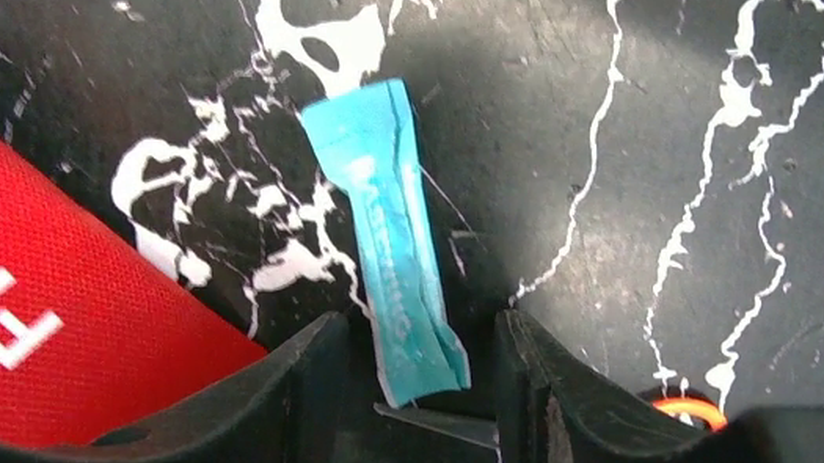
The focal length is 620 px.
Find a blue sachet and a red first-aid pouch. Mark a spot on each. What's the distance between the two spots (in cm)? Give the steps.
Blue sachet: pixel (363, 140), depth ≈ 13.5 cm
Red first-aid pouch: pixel (77, 341), depth ≈ 12.3 cm
Gap across the image ≈ 7.0 cm
Depth gap = 13.5 - 12.3 = 1.2 cm
Distance = √(gap across the image² + depth gap²) = √(7.0² + 1.2²) = 7.1 cm
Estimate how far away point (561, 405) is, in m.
0.09
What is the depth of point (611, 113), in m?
0.14
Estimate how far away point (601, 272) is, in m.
0.15
